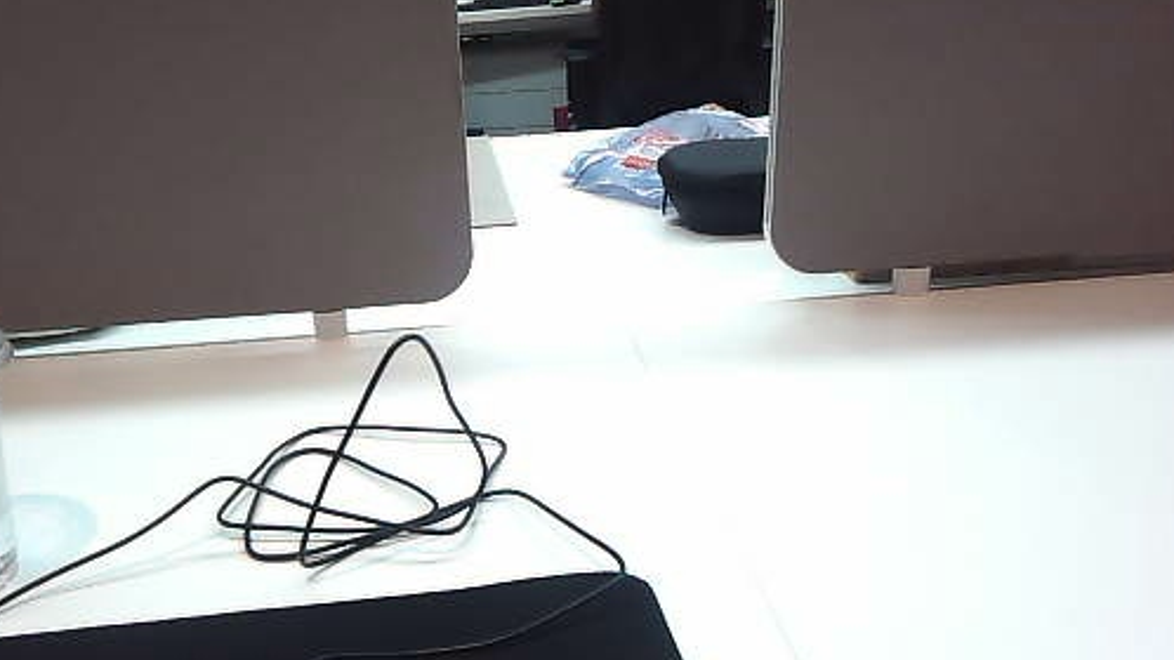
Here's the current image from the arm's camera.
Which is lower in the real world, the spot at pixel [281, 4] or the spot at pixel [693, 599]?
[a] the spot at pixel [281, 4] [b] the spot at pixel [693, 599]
[b]
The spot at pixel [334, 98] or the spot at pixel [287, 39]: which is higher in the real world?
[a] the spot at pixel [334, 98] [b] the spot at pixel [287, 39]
[b]
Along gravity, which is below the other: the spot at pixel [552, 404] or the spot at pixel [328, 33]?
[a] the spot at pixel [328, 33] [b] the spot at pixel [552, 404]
[b]
